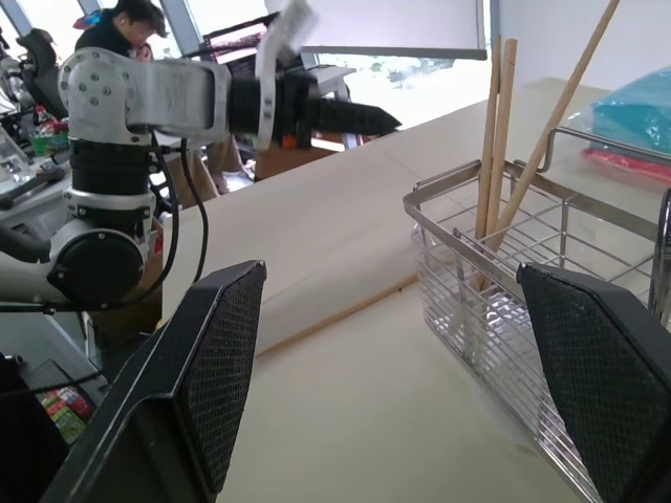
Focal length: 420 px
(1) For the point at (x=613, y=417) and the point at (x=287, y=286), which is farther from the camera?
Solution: point at (x=287, y=286)
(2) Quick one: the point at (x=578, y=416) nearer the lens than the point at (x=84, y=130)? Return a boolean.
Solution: True
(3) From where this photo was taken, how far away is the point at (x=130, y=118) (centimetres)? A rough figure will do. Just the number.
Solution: 30
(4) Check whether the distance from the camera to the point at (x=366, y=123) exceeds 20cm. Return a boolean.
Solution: True
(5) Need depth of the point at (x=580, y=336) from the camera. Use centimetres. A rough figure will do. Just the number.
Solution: 7
